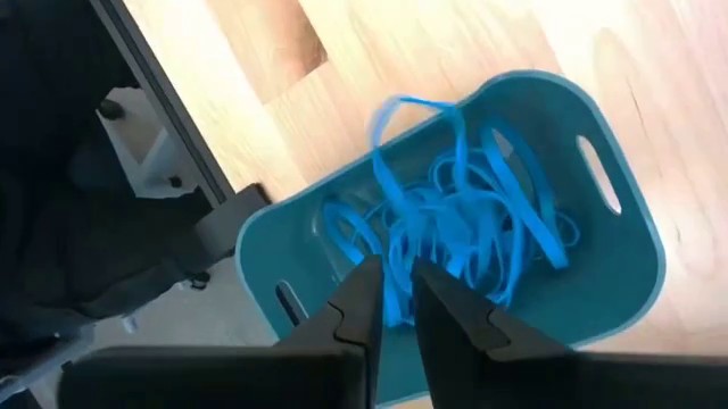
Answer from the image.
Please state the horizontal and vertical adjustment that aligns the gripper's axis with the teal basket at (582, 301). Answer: Move 7.9 cm right and 3.5 cm down.
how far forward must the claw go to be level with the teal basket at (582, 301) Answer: 3.2 cm along the approach axis.
